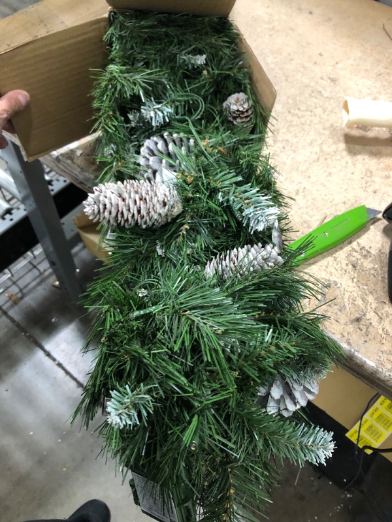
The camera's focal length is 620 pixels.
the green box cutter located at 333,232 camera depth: 0.859 m
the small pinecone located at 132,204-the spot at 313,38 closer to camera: The small pinecone located at 132,204
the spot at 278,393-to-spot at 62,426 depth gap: 0.578 m
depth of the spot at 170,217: 0.724 m
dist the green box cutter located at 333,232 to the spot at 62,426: 0.712 m
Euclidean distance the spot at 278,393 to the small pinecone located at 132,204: 0.264 m
